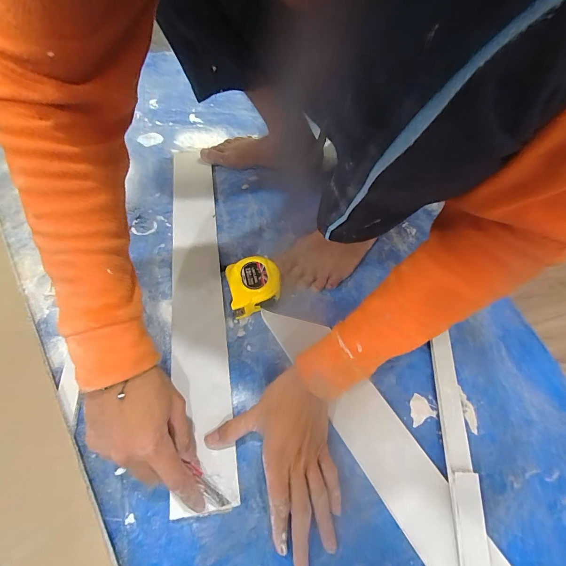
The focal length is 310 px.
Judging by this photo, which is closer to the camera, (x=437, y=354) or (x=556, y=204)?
(x=556, y=204)

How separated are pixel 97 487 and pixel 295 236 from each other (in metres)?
0.411

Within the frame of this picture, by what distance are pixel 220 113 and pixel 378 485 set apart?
2.545 feet

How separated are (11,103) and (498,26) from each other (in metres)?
0.334

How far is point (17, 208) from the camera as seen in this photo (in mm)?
547

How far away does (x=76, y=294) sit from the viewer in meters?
0.274

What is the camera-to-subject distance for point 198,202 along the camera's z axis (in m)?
0.558

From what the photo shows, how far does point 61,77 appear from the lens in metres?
0.249

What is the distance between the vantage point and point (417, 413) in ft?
1.264

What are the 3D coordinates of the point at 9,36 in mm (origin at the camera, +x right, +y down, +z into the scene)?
(-198, -178, 224)

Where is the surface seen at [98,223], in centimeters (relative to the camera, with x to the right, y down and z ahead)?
(-17.1, -5.6, 28.7)

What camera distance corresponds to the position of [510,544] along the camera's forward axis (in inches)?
12.72

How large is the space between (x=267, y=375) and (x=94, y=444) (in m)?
0.196

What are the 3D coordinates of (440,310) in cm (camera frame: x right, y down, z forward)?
(13.5, 2.3, 26.5)

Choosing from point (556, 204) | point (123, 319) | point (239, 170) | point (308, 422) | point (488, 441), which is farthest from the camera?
point (239, 170)

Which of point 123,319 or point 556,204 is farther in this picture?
point 123,319

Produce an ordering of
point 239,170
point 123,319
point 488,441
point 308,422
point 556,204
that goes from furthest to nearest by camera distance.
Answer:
point 239,170
point 488,441
point 308,422
point 123,319
point 556,204

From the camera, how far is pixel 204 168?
2.014 ft

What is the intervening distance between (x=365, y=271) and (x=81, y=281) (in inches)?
15.23

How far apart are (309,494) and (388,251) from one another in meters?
0.376

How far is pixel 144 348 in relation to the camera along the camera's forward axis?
0.302m

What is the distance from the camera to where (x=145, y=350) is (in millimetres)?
302

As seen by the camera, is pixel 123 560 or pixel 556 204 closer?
pixel 556 204
